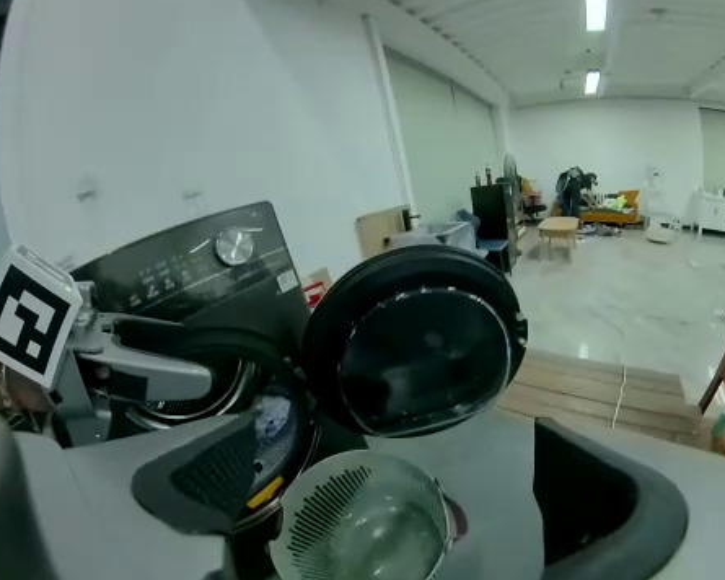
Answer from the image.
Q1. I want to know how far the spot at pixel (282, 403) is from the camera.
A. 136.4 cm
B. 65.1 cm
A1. B.

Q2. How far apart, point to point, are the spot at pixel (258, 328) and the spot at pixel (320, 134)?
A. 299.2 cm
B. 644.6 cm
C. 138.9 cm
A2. C.

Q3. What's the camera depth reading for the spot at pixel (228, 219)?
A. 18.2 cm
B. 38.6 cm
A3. B.

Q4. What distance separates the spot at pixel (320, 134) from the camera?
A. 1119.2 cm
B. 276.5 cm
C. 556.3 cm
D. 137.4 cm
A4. D.

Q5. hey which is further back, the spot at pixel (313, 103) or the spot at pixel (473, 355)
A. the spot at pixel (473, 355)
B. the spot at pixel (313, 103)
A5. B.

